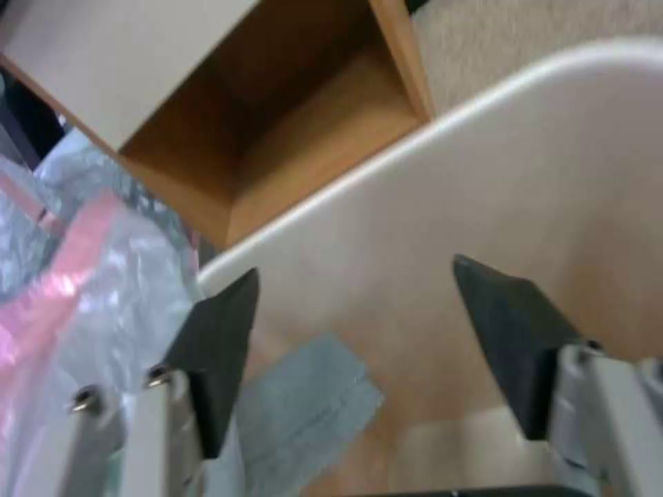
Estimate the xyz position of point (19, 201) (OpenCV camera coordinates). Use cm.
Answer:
(-62.7, -7.4, 66.5)

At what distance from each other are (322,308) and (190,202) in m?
0.405

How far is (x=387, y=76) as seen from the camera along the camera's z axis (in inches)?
22.12

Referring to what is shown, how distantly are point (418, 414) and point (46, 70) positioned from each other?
522mm

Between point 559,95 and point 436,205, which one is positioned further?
point 436,205

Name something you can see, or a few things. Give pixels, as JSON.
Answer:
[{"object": "bag", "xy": [90, 330]}]

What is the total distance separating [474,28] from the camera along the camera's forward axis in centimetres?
59.1

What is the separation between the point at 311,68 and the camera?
0.711 meters

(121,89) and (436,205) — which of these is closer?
(436,205)

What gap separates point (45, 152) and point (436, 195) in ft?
5.162

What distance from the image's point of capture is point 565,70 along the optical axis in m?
0.149

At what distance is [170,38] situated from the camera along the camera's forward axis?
38.5 cm

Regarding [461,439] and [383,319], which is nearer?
[383,319]

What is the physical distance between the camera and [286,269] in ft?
0.783

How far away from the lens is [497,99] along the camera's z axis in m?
0.167

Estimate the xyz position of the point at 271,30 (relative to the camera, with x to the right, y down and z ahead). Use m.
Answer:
(-0.127, -0.341, 0.692)

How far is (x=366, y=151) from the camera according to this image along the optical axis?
1.721 feet

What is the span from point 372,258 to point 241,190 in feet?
1.638
